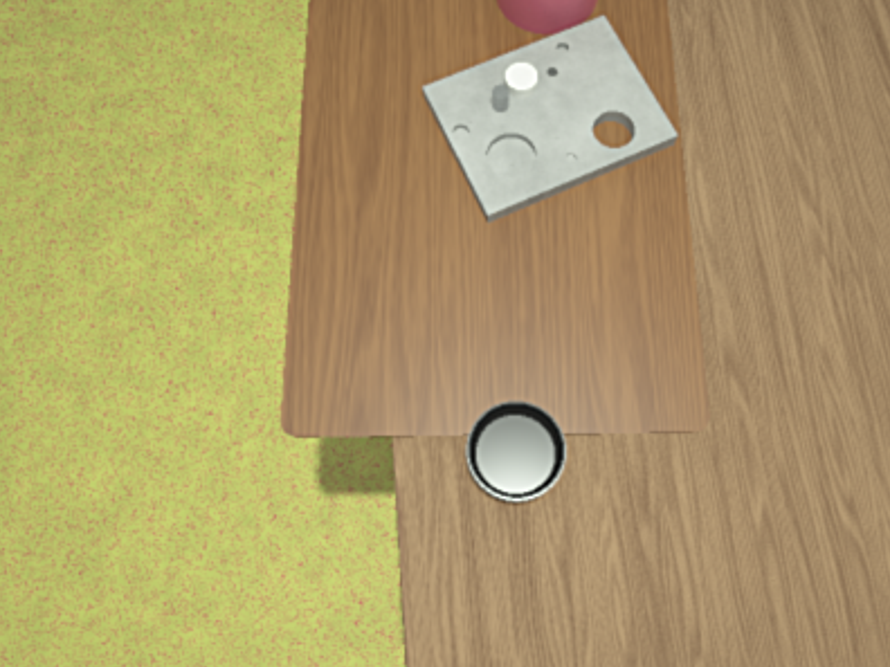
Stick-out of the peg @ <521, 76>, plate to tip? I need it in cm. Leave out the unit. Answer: 1.4
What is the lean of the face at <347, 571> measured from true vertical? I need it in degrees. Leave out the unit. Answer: 90
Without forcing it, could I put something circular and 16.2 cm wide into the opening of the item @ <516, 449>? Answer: No.
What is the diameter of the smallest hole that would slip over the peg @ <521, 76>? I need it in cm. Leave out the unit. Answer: 3.3
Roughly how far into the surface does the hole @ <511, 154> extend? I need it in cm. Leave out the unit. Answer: 0.9
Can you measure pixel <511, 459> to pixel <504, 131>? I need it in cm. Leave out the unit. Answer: 33.2
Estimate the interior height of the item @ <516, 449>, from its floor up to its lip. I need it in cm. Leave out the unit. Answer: 2.4
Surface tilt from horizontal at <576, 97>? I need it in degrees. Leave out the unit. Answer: 0
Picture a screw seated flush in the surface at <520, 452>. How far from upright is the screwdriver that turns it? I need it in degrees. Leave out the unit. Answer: 0
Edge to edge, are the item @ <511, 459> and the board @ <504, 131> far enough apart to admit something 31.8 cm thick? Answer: No.
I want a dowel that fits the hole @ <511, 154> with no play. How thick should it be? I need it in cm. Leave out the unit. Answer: 5.0
